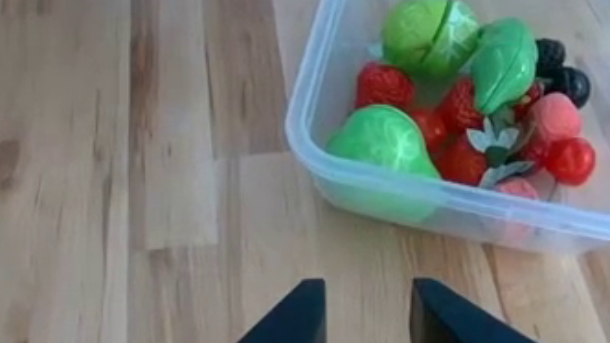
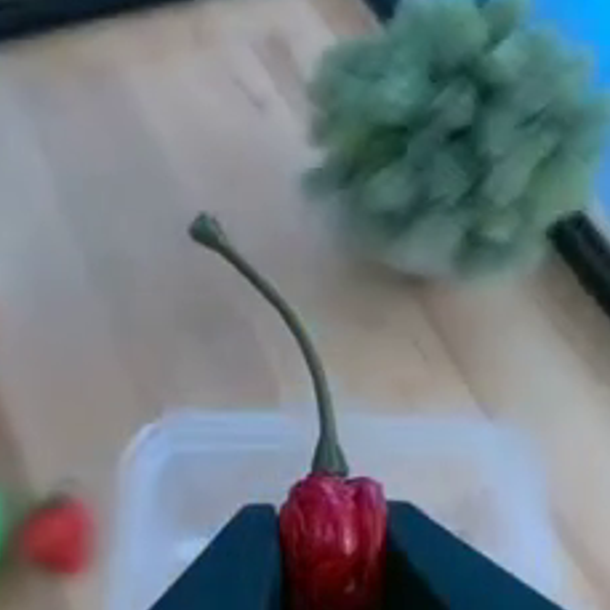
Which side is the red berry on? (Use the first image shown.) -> right
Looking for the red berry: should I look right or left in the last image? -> left
